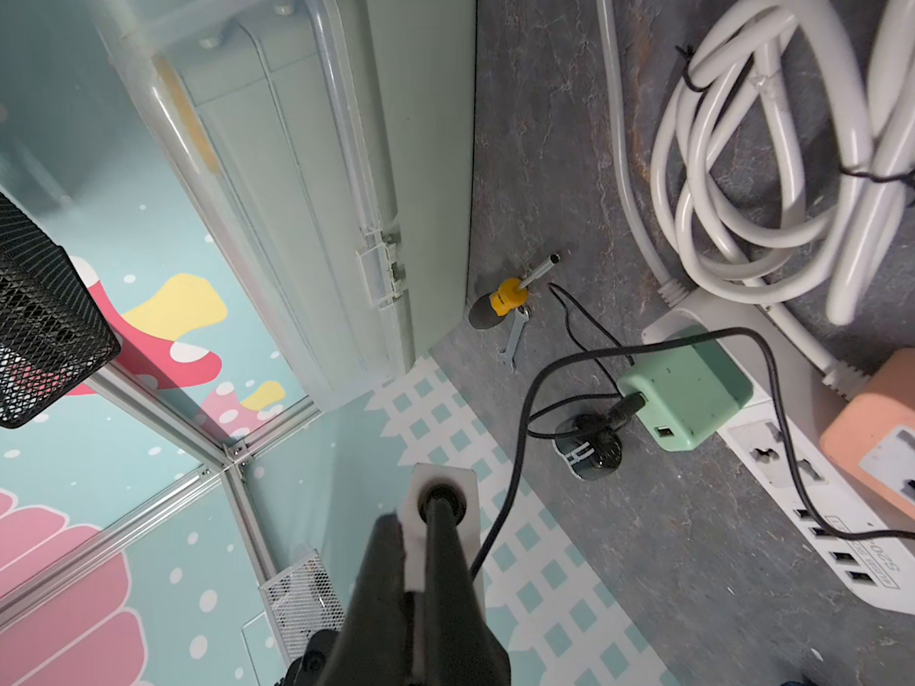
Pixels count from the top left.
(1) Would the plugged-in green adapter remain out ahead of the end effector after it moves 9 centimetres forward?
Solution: Yes.
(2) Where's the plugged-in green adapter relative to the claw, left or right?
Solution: Right.
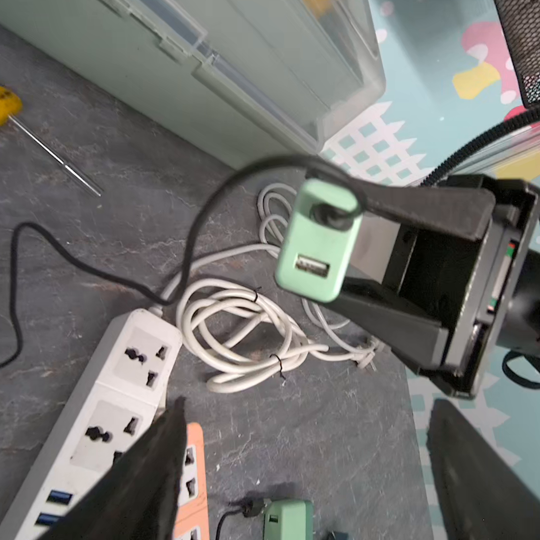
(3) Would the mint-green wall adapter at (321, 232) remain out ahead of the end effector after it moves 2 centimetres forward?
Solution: Yes.
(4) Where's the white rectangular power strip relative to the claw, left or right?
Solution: Left.
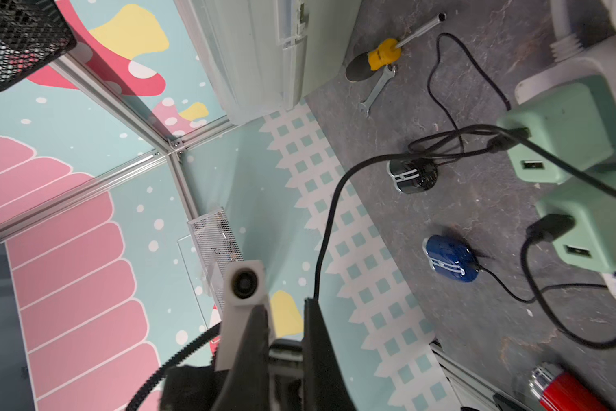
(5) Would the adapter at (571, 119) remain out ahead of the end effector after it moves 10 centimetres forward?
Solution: No.
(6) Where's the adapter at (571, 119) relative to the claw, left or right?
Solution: Right.
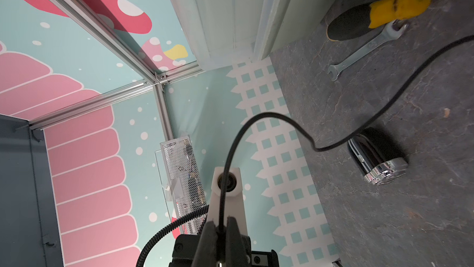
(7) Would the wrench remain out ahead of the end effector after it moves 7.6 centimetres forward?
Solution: Yes.
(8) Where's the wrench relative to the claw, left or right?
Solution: Right.
